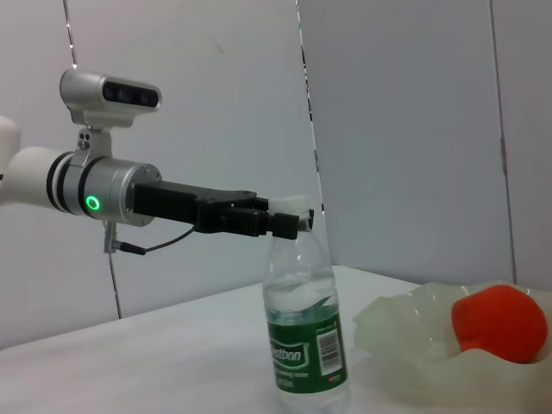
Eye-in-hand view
camera range to the surface at x=4, y=108 - 767 millimeters.
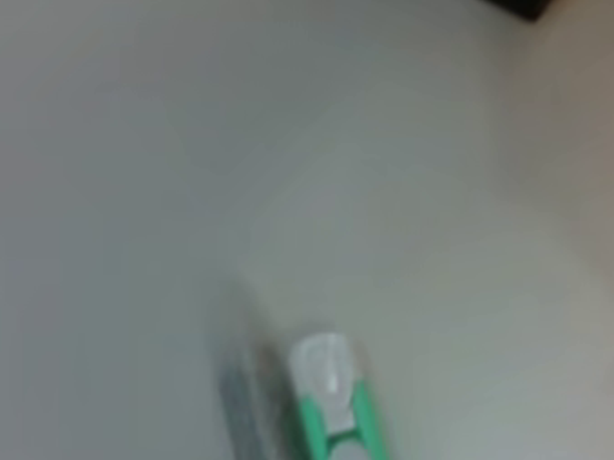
camera range to the surface at x=386, y=352 - 241 millimeters.
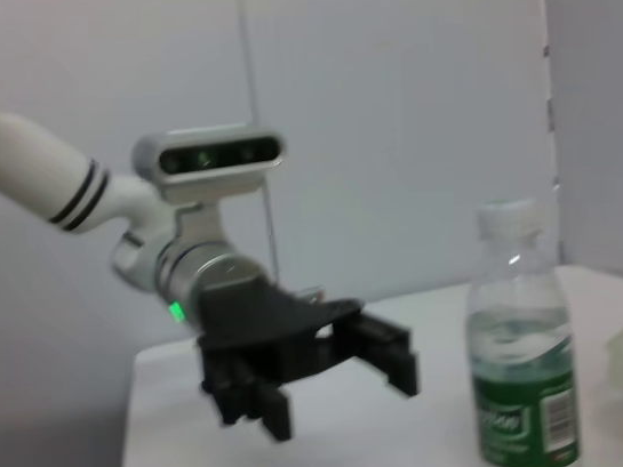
camera range to the surface at x=402, y=231 - 937 millimeters.
